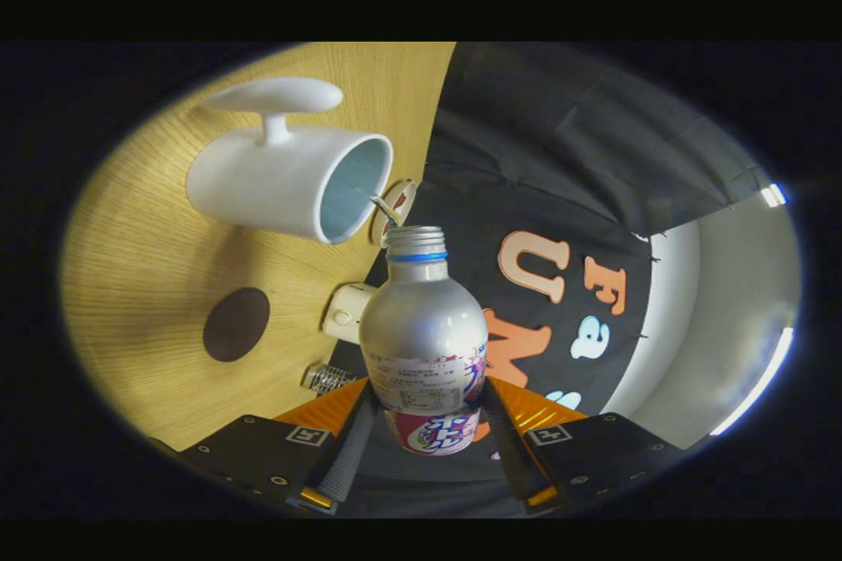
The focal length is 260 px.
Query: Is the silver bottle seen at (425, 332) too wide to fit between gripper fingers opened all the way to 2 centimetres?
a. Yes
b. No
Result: a.
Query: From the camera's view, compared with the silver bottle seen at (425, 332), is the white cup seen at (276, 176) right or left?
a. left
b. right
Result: a.
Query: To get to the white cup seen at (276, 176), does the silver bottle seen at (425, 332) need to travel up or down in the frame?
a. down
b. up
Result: b.
